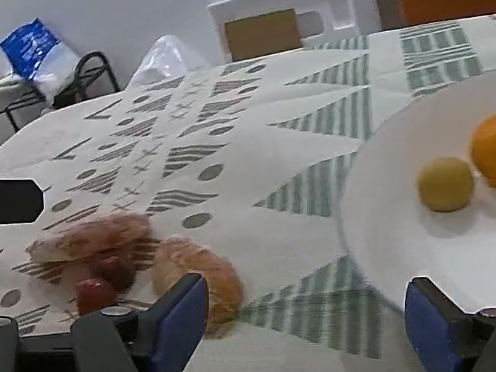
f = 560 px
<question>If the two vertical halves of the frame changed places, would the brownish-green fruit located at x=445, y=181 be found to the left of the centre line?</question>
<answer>yes</answer>
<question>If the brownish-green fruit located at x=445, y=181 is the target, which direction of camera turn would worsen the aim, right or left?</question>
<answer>left</answer>
